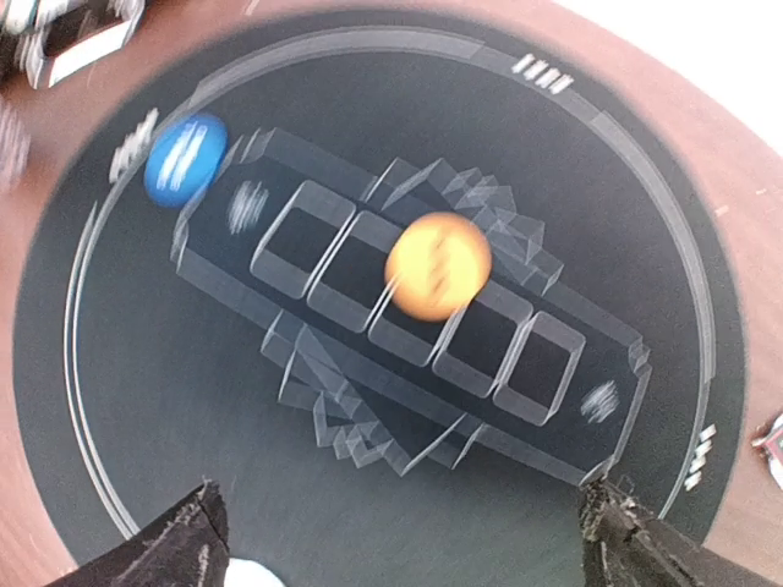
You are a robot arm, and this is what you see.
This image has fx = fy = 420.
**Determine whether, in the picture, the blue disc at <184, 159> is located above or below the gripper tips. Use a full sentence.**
The blue disc at <184, 159> appears above the gripper tips in the picture.

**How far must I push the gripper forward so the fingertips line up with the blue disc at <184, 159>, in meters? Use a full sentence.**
The blue disc at <184, 159> lies ahead of the gripper tips, along the gripper axis, by 0.161m.

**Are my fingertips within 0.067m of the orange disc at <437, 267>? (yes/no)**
no

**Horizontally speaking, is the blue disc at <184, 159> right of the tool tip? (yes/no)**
no

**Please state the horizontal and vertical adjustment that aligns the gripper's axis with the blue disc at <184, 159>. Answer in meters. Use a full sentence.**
Aligning the claw with the blue disc at <184, 159> in gripper coordinates takes 0.126m left and 0.072m up.

